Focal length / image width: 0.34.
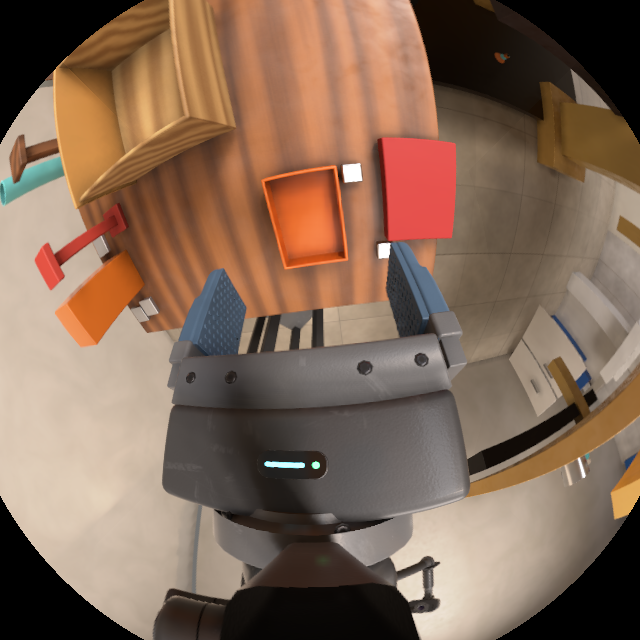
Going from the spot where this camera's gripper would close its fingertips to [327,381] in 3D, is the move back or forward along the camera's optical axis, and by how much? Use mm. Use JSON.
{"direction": "back", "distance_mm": 67}

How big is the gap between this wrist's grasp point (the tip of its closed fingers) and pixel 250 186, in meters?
0.145

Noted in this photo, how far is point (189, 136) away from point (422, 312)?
20.6 centimetres

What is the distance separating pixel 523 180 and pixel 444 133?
1.968 ft

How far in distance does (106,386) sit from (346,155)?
1537 mm

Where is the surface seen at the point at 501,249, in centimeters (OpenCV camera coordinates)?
(113.6, -44.1, 99.8)

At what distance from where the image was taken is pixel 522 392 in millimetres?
1356

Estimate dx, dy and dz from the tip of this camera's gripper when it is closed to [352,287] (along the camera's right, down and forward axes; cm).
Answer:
(4.8, -1.6, 14.9)

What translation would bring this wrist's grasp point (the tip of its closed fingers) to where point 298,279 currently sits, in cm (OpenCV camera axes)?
(-2.0, -2.5, 14.1)

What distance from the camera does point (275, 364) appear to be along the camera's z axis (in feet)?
0.223

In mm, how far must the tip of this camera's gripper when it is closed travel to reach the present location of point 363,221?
134

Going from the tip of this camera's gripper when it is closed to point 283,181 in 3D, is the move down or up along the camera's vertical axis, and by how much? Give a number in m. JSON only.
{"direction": "up", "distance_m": 0.112}

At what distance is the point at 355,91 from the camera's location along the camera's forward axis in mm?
124

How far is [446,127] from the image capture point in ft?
1.994

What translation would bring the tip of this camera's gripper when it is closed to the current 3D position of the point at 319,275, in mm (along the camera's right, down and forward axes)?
(6, -29, 137)

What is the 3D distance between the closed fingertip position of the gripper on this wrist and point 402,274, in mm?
56

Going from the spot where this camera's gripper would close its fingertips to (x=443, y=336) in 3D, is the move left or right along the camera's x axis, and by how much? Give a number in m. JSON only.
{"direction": "right", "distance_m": 0.051}

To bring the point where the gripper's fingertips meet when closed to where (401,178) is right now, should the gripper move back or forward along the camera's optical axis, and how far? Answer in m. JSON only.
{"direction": "forward", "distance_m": 0.042}

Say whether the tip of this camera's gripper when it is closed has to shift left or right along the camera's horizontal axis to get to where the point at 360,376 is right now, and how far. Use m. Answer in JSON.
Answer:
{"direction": "right", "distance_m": 0.018}

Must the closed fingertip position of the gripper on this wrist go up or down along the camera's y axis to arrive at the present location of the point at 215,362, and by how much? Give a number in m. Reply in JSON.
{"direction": "down", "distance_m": 0.040}
